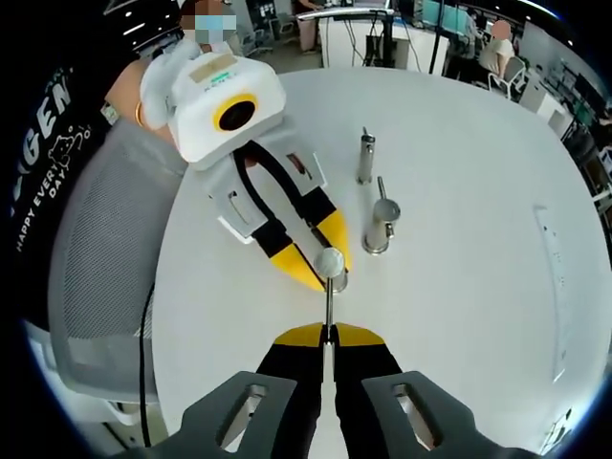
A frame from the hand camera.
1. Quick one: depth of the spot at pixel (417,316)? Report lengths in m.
0.160 metres
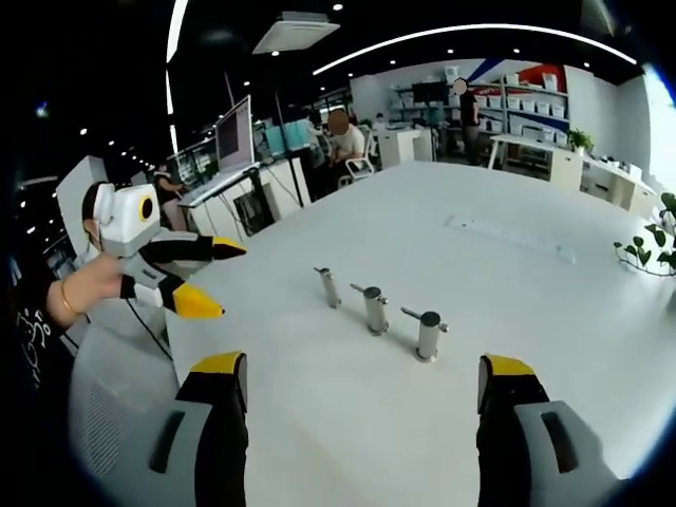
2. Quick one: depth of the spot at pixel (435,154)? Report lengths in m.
3.619 metres
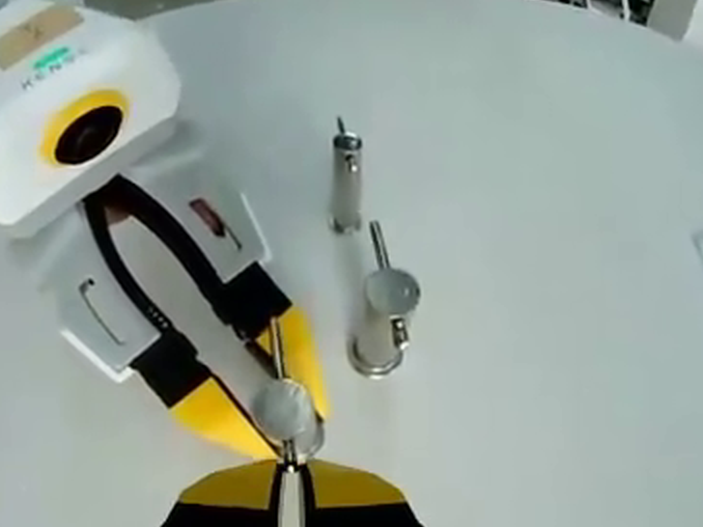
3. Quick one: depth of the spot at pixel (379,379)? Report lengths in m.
0.191 metres
